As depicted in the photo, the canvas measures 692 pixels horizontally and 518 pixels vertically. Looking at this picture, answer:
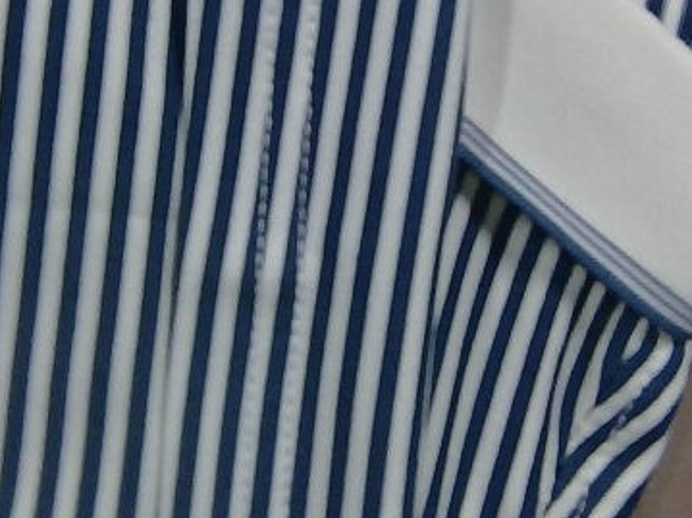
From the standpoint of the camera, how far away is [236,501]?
141 mm

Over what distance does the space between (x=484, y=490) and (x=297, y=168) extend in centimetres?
6.3

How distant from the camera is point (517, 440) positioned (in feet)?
0.50

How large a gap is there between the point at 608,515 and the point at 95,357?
9.0cm

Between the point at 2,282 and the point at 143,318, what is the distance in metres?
0.02

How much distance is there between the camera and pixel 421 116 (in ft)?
0.46

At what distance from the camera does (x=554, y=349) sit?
0.506ft

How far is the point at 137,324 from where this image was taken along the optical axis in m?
0.14

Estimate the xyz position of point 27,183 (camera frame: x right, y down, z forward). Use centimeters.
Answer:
(-4.9, -1.2, 13.6)

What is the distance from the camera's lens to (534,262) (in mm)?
154

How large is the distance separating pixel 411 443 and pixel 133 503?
4.4 centimetres

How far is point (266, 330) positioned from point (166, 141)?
3.4cm

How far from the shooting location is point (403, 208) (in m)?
0.14

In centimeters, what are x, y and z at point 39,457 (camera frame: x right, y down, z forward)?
(-4.7, 3.0, 13.9)

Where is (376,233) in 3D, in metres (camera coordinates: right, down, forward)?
(0.005, -0.004, 0.141)

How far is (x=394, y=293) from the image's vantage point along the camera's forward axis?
142 millimetres

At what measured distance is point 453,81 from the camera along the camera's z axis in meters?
0.14

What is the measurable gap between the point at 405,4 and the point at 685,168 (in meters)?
0.05
